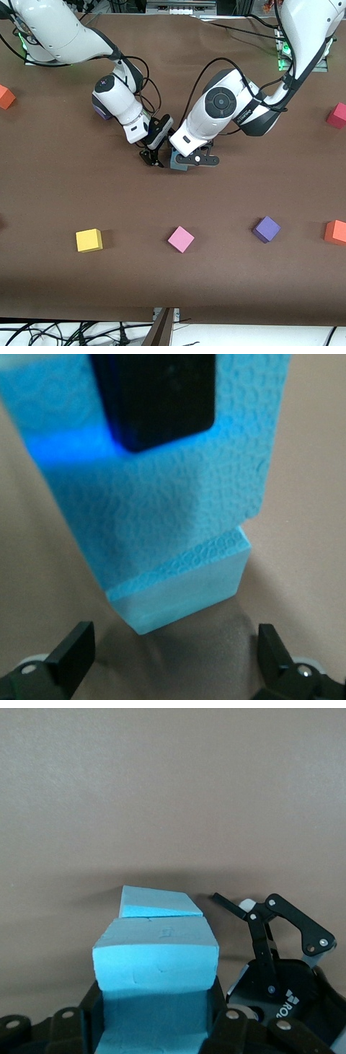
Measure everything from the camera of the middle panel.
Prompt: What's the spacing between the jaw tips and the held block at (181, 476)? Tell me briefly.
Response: Estimated at 4.6 inches.

